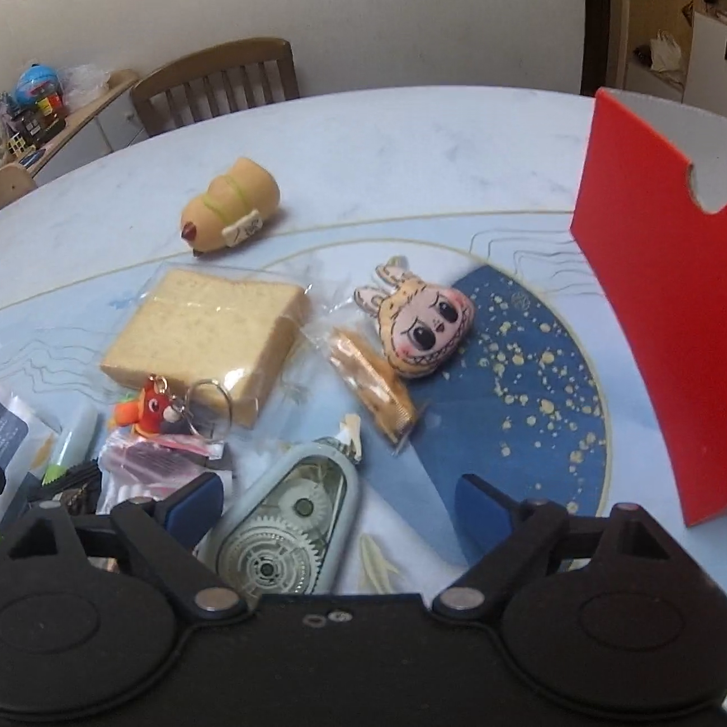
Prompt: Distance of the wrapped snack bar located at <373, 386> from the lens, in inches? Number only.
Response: 7.3

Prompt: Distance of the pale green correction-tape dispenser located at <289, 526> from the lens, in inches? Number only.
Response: 6.1

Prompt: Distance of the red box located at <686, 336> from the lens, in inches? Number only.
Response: 5.5

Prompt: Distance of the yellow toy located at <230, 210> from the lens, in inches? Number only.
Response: 10.2

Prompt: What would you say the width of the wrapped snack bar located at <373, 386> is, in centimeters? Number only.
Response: 2.0

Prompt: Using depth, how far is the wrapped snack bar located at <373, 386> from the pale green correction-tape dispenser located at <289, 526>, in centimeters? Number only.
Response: 7.1

